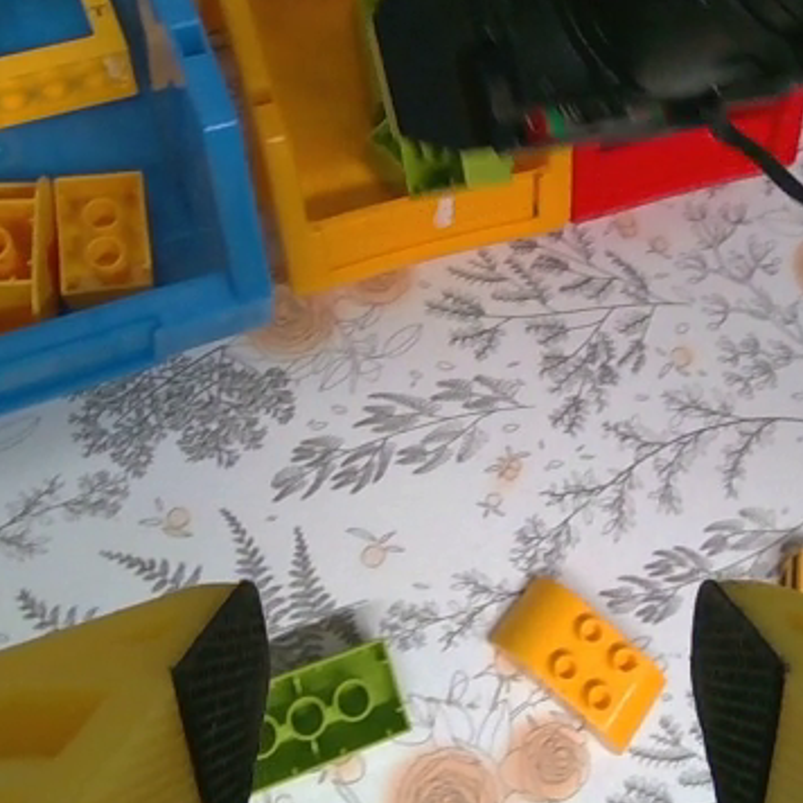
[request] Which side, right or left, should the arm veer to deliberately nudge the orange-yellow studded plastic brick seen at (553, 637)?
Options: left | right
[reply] right
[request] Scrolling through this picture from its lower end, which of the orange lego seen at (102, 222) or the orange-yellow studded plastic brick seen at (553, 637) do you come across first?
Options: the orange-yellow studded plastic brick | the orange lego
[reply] the orange-yellow studded plastic brick
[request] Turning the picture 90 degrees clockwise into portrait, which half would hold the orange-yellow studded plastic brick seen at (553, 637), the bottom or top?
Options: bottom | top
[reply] bottom
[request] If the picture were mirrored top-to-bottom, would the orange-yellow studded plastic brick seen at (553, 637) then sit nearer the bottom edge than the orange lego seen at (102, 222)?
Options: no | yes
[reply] no
